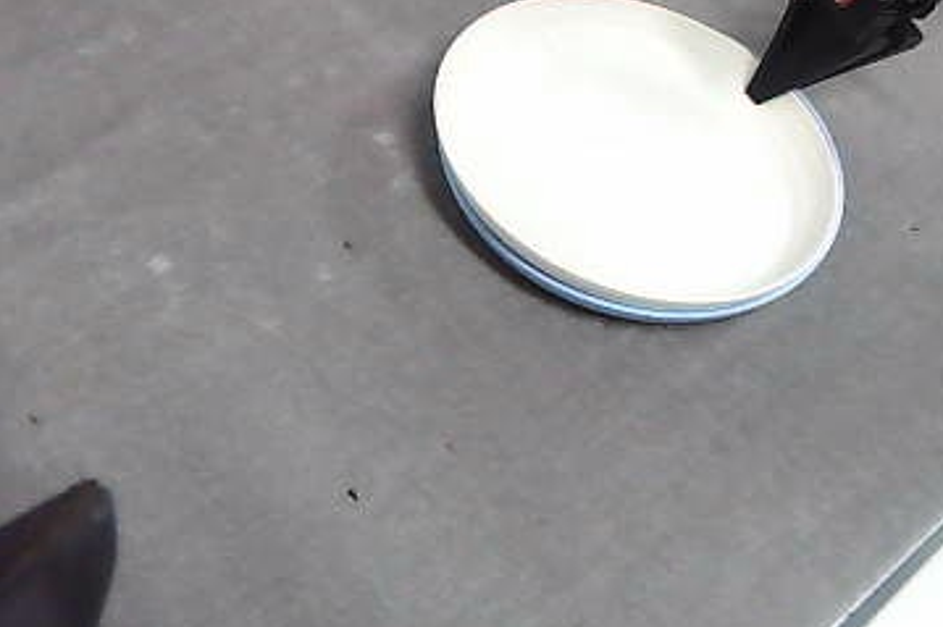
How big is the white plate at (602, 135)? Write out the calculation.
Actual span ≈ 20.5 cm
Opposite edges: (443, 59), (826, 250)
Span in the image = √((826 - 443)² + (250 - 59)²) = 428 px
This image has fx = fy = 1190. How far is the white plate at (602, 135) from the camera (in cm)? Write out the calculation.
Distance = focal length · actual span / span in the image = 1190 · 20.5 / 428 = 57.0 cm
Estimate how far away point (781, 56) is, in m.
0.606
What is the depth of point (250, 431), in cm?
47.1
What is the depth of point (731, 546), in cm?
47.8
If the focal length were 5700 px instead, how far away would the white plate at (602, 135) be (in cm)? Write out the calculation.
Distance = focal length · actual span / span in the image = 5700 · 20.5 / 428 = 273.0 cm
